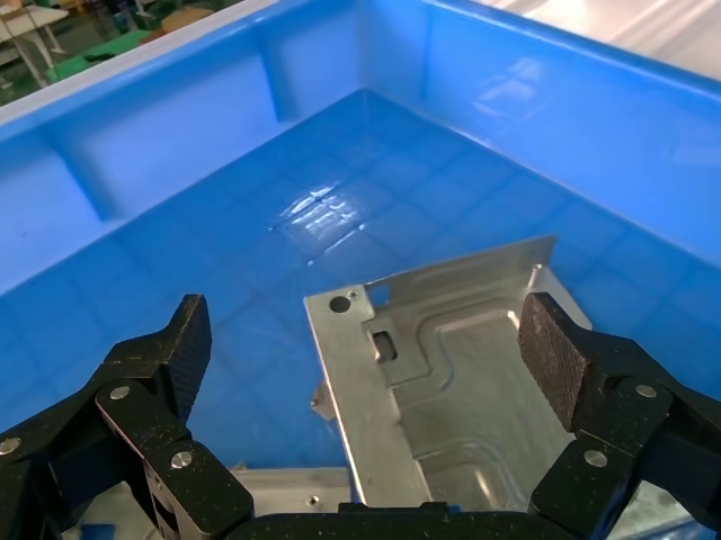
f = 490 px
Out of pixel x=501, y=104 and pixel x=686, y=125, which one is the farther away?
pixel x=501, y=104
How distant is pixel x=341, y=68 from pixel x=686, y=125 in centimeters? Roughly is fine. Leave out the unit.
23
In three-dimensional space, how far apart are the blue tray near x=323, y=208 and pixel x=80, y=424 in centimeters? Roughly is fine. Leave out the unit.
22
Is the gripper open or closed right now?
The gripper is open, with a wide gap between its fingers.
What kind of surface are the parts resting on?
Blue plastic bin floor
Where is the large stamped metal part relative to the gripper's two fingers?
Mostly between them, nearer the right finger
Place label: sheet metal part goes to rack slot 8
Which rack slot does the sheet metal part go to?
Slot 8
